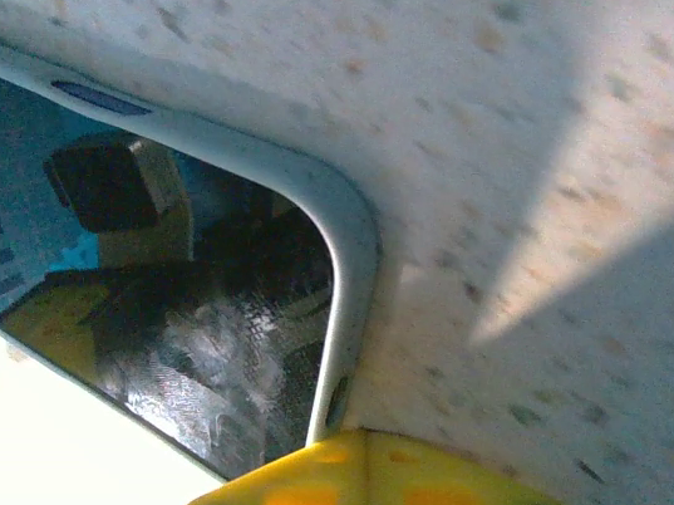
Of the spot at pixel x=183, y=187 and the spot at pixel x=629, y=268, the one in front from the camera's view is the spot at pixel x=629, y=268.
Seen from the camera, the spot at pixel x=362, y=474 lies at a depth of 7.1cm.
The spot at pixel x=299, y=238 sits 7.5cm from the camera.
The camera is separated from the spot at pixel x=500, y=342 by 6.9cm.
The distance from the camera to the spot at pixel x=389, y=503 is 6.5cm.
